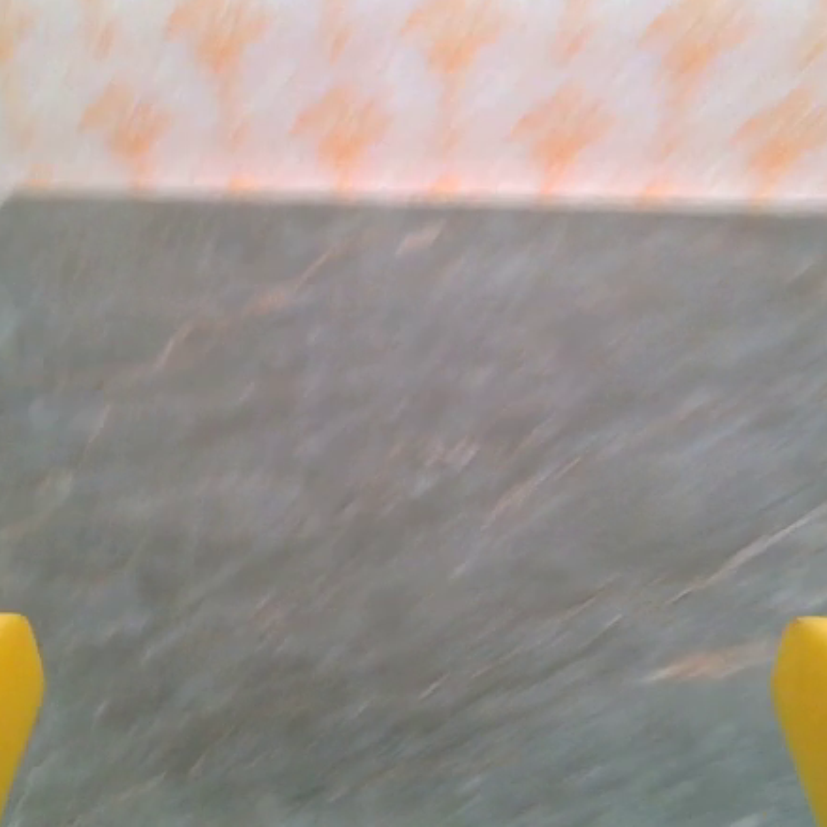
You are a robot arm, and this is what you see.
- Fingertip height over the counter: 16.5cm
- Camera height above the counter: 25.5cm
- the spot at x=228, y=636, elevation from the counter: 0.0cm
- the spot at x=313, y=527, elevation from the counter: 0.0cm
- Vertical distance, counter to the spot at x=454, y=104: 5.2cm
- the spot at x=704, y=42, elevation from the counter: 9.2cm
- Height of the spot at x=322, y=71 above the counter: 7.2cm
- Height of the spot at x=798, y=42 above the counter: 9.3cm
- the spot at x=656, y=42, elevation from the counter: 9.2cm
